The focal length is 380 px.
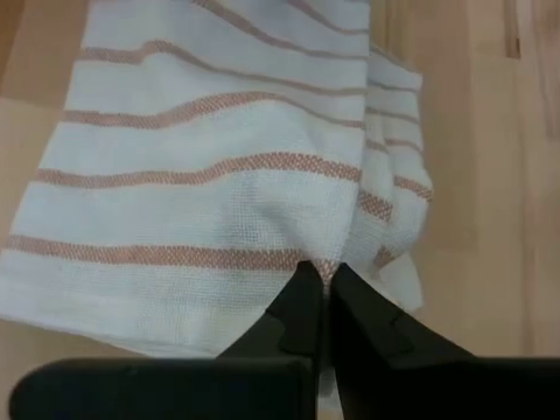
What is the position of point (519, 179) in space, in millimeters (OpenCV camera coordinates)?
(167, -22, 258)

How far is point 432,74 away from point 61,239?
246 mm

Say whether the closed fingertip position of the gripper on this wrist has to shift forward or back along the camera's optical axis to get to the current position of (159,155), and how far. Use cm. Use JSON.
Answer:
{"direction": "forward", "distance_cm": 4.5}

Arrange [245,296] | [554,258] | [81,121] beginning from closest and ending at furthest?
[245,296] < [81,121] < [554,258]

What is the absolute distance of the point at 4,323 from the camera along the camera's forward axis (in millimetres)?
167

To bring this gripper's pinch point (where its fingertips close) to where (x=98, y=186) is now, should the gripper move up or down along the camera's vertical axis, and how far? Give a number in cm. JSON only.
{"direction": "up", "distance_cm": 3.0}

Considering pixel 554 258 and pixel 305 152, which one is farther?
pixel 554 258

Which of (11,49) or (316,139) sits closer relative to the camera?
(316,139)

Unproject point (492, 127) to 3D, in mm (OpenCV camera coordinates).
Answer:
(151, -58, 262)

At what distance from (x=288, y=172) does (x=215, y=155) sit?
33 mm

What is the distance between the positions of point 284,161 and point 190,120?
0.053 m

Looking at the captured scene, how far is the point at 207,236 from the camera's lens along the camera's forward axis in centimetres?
12.7

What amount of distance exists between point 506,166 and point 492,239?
5.6cm

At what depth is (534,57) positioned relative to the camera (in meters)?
0.290

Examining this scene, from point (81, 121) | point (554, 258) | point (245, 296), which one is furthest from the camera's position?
point (554, 258)

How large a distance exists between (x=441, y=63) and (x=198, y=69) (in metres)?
0.183

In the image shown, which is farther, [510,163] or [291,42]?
[510,163]

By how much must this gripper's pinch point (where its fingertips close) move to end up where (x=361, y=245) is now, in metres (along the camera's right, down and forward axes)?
(0.015, -0.008, 0.018)

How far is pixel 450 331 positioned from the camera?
21.8 centimetres

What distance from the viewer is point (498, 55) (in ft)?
0.919

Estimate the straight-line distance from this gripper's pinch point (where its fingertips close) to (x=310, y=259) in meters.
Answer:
0.007

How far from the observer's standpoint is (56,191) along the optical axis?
0.163 m

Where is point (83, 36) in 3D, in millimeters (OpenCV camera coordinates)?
(-106, -93, 205)

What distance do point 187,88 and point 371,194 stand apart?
88 mm

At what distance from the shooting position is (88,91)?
18.0 cm

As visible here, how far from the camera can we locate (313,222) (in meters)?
0.112

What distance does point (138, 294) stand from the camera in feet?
0.438
